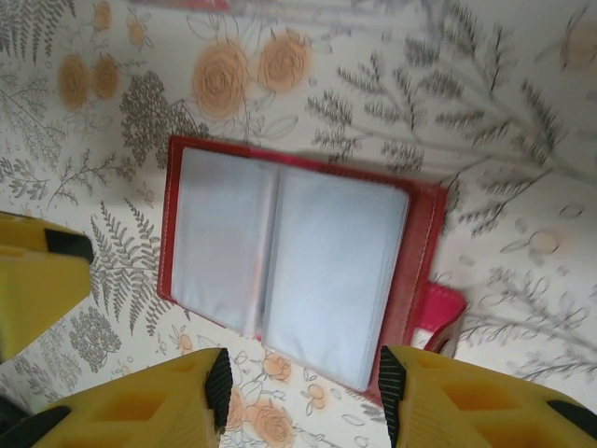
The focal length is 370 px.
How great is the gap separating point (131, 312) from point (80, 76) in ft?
0.583

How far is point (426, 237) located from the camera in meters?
0.149

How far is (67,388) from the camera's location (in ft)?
1.098

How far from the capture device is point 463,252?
14.8 centimetres

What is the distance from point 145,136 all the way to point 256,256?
118 mm

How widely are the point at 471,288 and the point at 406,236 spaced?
0.033 metres

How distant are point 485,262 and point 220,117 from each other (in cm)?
15.2

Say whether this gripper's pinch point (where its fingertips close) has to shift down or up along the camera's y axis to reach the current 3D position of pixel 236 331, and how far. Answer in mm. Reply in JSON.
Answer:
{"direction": "down", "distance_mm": 25}

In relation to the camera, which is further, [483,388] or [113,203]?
[113,203]

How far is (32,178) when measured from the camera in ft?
1.049

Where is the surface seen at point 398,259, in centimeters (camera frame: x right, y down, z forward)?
(4.2, 1.5, 15.6)

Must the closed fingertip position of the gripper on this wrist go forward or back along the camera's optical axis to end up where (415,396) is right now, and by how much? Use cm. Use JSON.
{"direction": "back", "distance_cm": 2.6}

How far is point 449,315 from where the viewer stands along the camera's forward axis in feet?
0.497

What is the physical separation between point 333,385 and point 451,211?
10.7 cm

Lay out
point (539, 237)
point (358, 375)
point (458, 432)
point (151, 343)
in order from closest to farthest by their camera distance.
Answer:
point (458, 432), point (539, 237), point (358, 375), point (151, 343)

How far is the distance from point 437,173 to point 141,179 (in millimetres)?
189

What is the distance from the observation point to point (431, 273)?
0.508ft

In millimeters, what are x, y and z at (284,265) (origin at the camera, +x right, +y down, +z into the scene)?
(-8, 21, 180)

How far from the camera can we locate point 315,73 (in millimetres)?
171

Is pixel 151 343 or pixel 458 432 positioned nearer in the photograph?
pixel 458 432

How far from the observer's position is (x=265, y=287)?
0.188 metres

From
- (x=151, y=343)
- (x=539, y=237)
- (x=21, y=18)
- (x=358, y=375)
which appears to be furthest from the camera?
(x=21, y=18)

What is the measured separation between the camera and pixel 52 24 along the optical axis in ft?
0.901

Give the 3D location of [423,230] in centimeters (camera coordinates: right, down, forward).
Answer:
(5.0, 0.3, 14.9)

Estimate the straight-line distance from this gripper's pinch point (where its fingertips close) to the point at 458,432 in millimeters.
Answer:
46

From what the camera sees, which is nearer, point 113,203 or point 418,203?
point 418,203

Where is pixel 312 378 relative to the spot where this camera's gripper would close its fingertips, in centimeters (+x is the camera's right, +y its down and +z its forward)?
(0.5, 4.7, 10.0)
